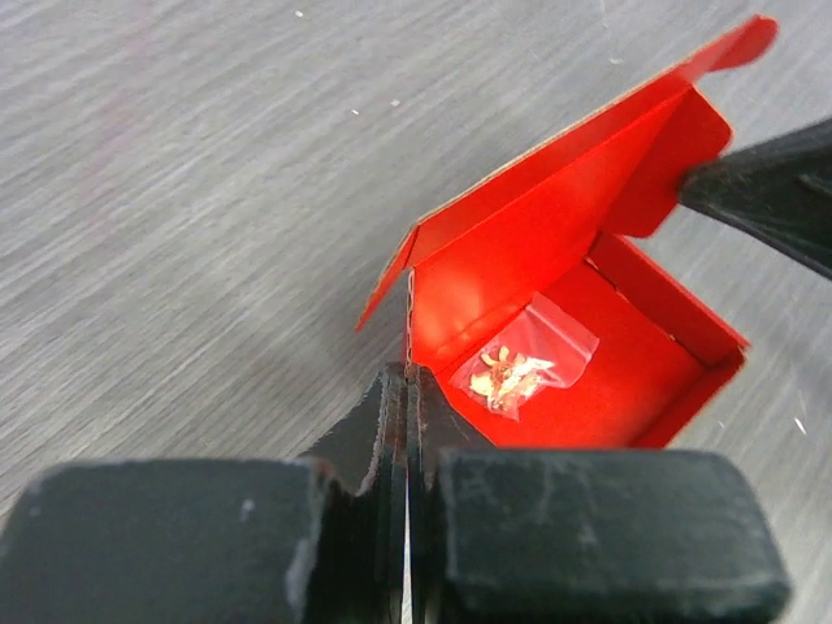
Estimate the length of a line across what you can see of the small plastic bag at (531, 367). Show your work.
Actual size ~ 3.3 cm
Edge pixels: (498, 334), (550, 386)
Size in the image = sqrt((550 - 498)**2 + (386 - 334)**2) = 74 px
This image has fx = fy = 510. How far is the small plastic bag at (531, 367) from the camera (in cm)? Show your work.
Depth = focal length * actual size / size in the image = 510 * 3.3 / 74 = 22.7 cm
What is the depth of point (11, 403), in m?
0.186
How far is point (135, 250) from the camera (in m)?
0.208
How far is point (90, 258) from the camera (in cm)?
20.3
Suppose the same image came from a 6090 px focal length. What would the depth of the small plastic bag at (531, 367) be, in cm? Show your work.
Depth = focal length * actual size / size in the image = 6090 * 3.3 / 74 = 271.6 cm
